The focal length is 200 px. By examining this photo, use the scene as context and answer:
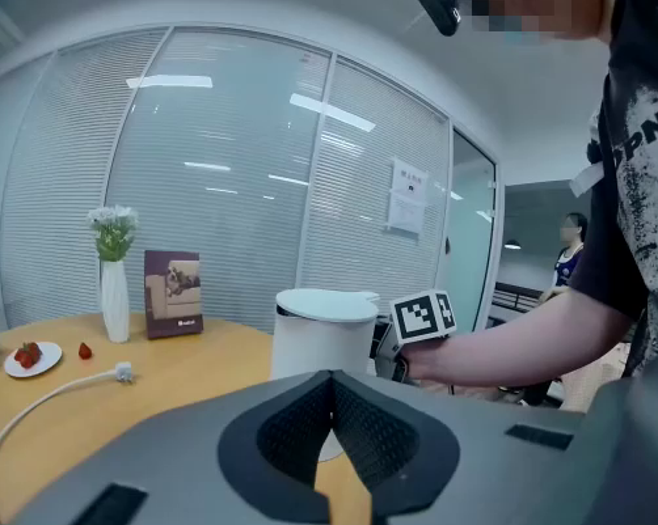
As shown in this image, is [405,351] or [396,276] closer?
[405,351]

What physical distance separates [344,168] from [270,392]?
1.210 m

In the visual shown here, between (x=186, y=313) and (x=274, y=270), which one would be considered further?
(x=274, y=270)

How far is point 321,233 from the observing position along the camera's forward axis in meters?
1.101

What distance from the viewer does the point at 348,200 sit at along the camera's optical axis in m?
1.137

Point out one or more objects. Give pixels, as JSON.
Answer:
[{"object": "kettle", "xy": [320, 329]}]

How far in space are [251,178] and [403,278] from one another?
113.4cm

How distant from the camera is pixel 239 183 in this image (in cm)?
92.1

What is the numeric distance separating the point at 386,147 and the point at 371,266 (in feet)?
2.640

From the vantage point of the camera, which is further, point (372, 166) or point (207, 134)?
point (372, 166)

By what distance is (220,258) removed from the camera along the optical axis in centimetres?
92.7

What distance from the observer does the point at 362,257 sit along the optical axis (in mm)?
1206

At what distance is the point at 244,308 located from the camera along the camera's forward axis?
0.991 meters

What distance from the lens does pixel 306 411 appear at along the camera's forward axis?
71mm

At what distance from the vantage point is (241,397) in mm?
68

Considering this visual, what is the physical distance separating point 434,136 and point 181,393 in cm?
200.9

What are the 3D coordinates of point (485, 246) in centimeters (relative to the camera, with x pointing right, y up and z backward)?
(166.8, 18.7, -178.9)

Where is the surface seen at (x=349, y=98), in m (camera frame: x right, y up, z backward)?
(0.129, 1.061, -1.079)
